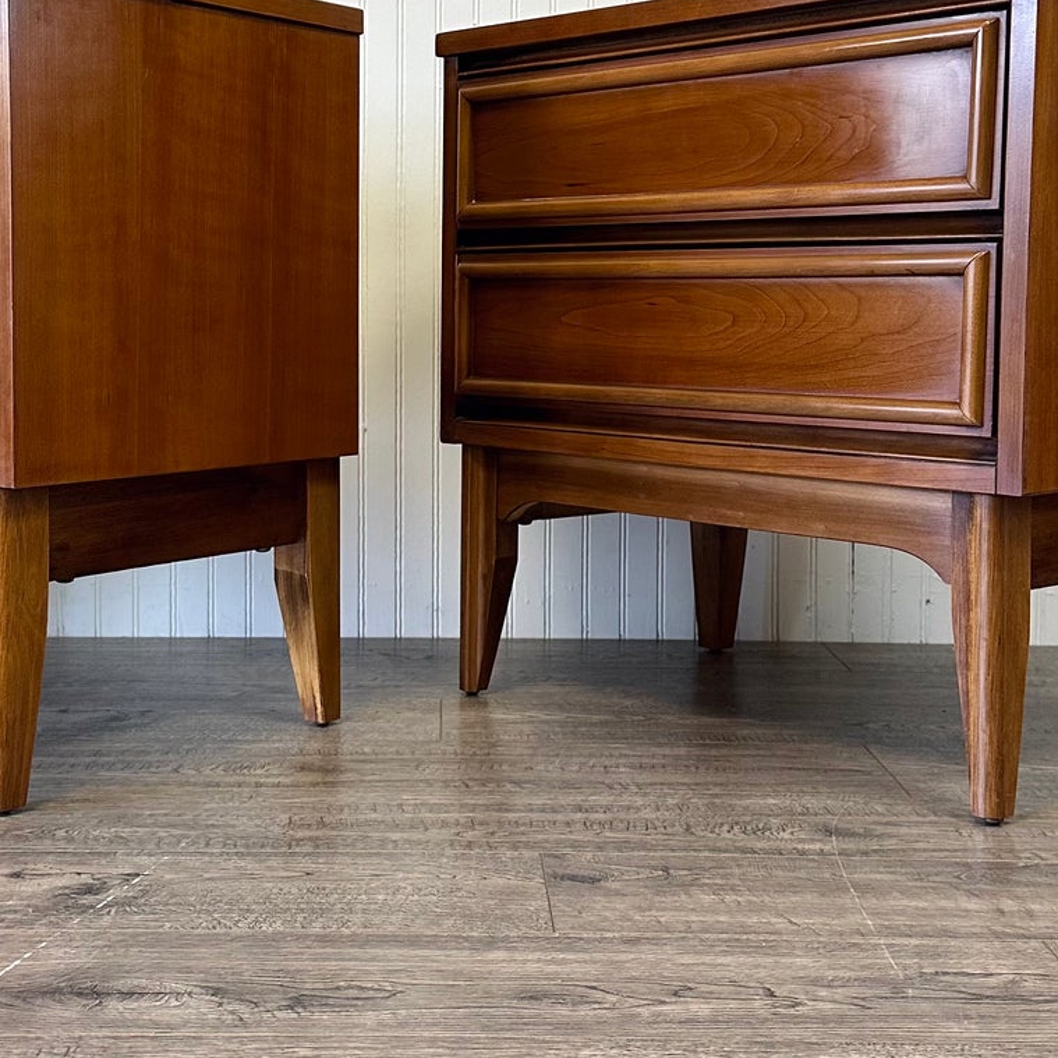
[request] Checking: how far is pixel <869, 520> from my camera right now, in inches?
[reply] 60.5 in
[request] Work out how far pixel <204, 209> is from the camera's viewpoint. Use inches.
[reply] 62.6 in
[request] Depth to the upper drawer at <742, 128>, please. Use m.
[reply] 1.597 m
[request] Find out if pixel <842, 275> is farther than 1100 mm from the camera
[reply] Yes
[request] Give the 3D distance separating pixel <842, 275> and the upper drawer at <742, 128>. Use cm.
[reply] 13.5 cm
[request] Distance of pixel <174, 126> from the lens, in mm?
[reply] 1566 mm
